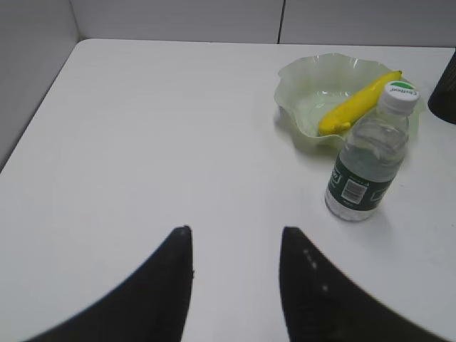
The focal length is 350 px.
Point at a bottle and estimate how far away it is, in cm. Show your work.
Pixel: (367, 164)
Endpoints: (347, 137), (400, 163)
Size in pixels = sqrt((400 - 347)**2 + (163 - 137)**2) = 59 px
True size ~ 5.6 cm
Depth = focal length * true size / size in pixels = 350 * 5.6 / 59 = 33.2 cm
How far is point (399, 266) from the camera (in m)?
0.376
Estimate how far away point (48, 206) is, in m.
0.415
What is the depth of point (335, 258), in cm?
37.9
